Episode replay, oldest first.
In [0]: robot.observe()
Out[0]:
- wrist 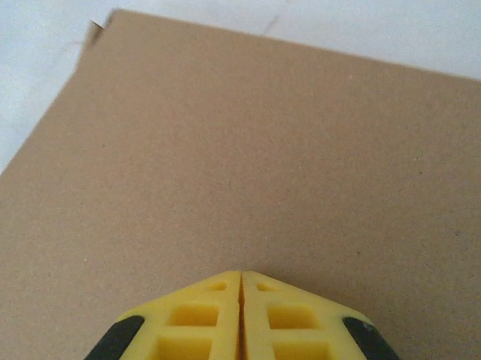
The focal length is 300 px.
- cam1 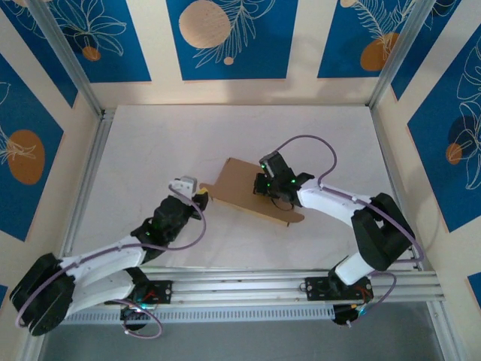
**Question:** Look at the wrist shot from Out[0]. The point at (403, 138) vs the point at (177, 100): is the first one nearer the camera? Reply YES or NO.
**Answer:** YES

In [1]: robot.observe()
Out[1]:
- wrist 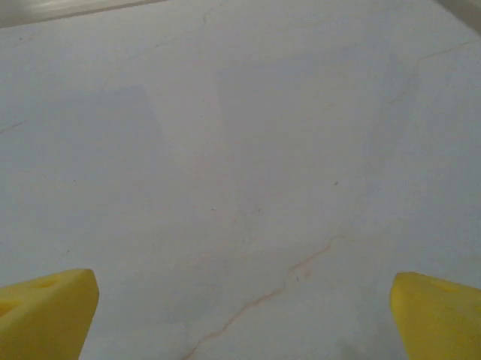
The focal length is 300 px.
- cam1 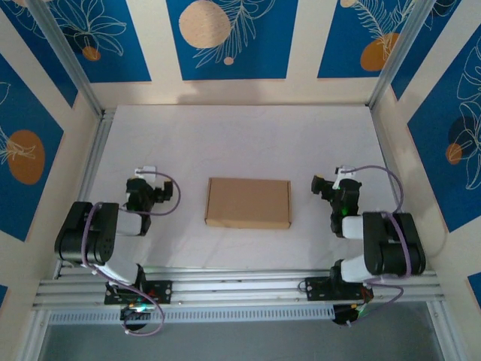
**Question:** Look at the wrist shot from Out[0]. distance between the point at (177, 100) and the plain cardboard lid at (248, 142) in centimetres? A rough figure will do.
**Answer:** 4 cm

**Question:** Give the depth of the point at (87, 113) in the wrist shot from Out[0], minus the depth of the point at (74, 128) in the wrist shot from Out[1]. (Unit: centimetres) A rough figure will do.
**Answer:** -9 cm

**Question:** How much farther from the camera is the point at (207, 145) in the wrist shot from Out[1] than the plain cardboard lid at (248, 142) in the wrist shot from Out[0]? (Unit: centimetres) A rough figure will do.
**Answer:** 9 cm

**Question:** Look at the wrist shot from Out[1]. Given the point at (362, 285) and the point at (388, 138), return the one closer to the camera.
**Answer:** the point at (362, 285)

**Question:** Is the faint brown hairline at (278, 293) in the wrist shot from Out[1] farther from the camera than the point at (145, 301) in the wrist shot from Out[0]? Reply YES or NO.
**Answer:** YES

